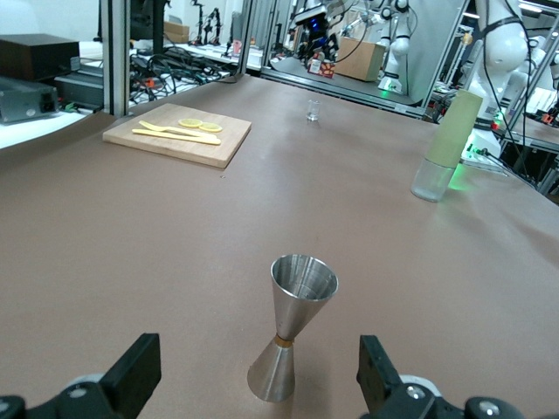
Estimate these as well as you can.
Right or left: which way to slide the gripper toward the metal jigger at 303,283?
right

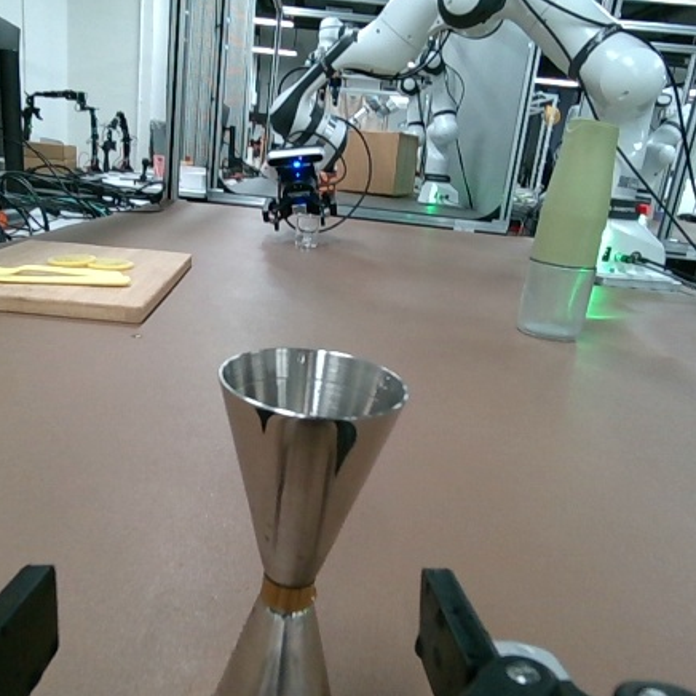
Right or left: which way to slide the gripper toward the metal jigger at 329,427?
right

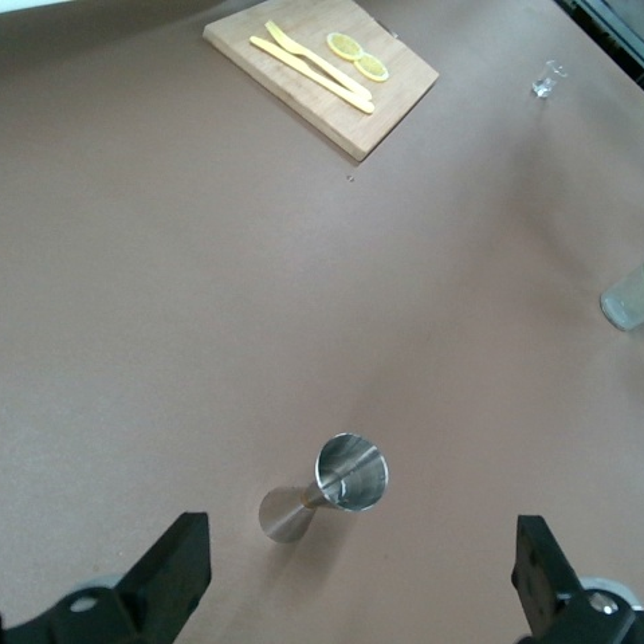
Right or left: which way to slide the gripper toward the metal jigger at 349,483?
left

